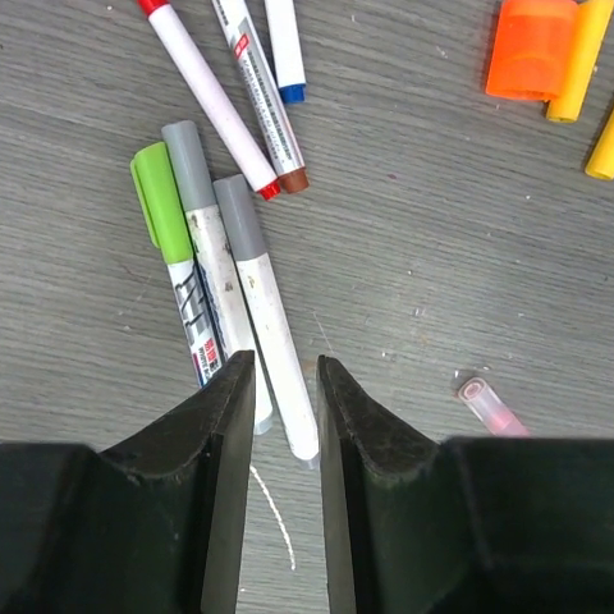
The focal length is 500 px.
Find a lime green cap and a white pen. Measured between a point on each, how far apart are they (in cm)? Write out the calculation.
Lime green cap: at (152, 173), depth ≈ 17.4 cm
White pen: at (257, 280), depth ≈ 18.7 cm
Difference across the image ≈ 5.1 cm
Depth difference = 18.7 - 17.4 = 1.3 cm
Total distance = √(difference across the image² + depth difference²) = √(5.1² + 1.3²) = 5.3 cm
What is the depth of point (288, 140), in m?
0.18
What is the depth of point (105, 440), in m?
0.21
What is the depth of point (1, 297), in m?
0.19
